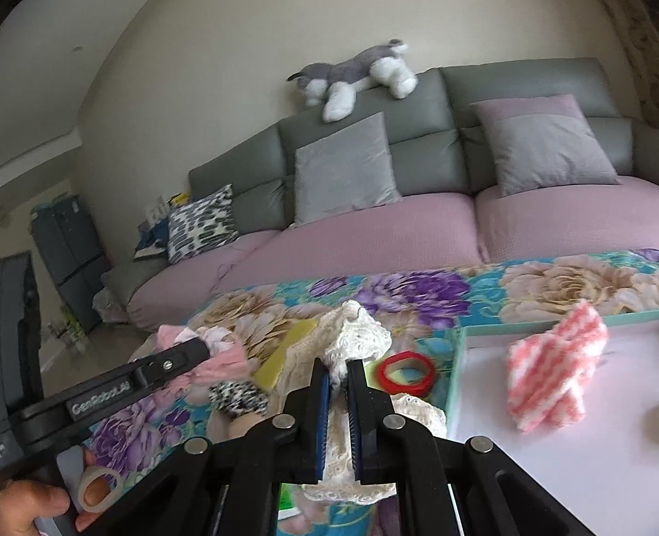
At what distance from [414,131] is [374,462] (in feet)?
3.627

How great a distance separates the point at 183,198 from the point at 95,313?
258.2cm

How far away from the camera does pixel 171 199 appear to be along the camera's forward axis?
71.68 inches

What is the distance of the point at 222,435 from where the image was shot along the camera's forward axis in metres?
0.277

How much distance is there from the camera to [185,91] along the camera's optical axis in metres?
1.531

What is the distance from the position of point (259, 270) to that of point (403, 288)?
44.8 cm

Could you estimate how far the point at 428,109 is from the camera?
924 mm

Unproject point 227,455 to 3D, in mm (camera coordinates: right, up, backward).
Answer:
(-28, -50, -61)

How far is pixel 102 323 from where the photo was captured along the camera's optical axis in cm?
307.6

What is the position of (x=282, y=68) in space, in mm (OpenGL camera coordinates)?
(-254, 1094, -1262)

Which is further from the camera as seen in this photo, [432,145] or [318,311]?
[432,145]

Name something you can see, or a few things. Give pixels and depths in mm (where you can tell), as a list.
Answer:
- glossy red tape ring (407, 372)
- fluffy pink-and-white towel (556, 372): 157 mm
- cream openwork lace cloth (352, 339)

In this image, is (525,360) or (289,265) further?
(289,265)

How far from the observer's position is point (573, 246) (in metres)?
0.359

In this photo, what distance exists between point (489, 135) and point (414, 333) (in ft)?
2.473

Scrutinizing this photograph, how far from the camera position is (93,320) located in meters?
2.834

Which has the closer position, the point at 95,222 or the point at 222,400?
the point at 222,400

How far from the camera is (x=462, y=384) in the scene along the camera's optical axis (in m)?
0.233
